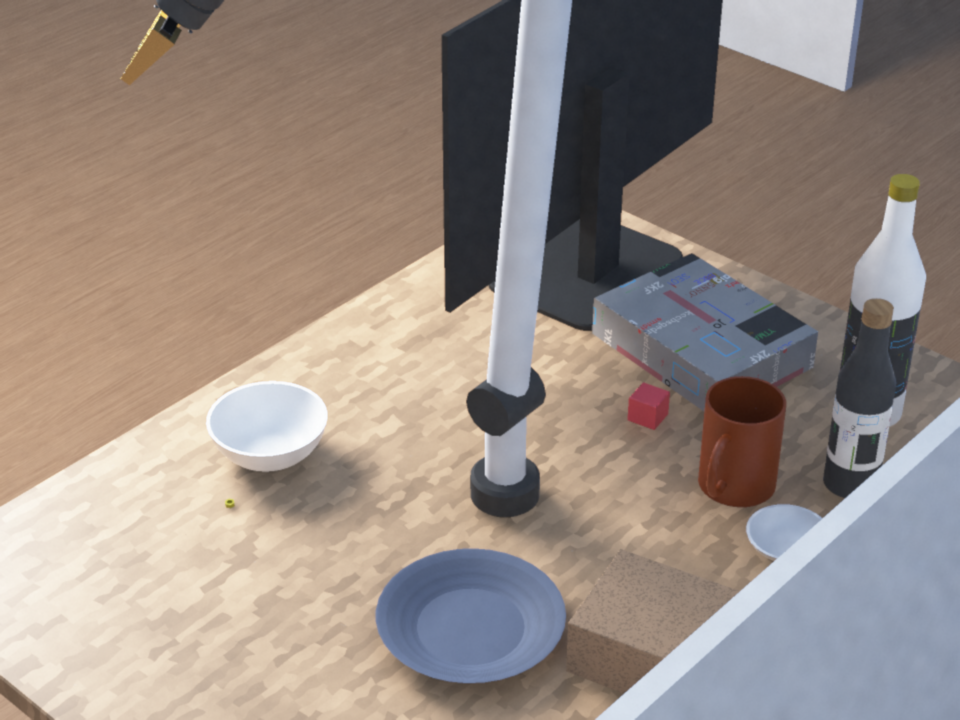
Roughly how far is the bowl at <267, 425> from pixel <25, 431> in the actual scene?
1.53 m
Roughly how far is the plate at <470, 615> from the mug at <741, 448> in the actual scene?
0.34 m
Roughly how far is pixel <783, 316> from pixel <123, 400> in the actual scene?
1.74 m
